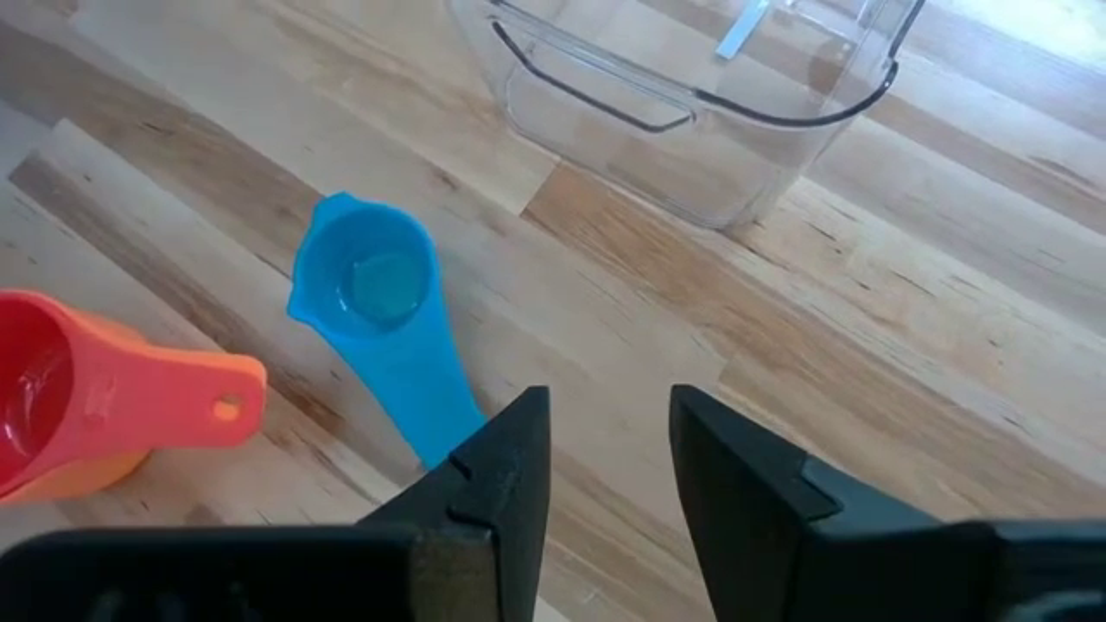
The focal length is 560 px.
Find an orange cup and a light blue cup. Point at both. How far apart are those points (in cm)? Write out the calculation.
Orange cup: pixel (109, 398), depth ~ 20.6 cm
Light blue cup: pixel (367, 277), depth ~ 25.6 cm
Offset across the image ~ 9.2 cm
Depth offset = 25.6 - 20.6 = 5.0 cm
Distance = sqrt(offset across the image**2 + depth offset**2) = sqrt(9.2**2 + 5.0**2) = 10.5 cm
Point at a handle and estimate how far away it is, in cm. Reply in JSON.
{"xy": [654, 128], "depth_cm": 19.3}
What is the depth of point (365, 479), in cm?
24.5
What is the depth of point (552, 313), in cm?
25.8
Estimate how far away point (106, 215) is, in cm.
28.9
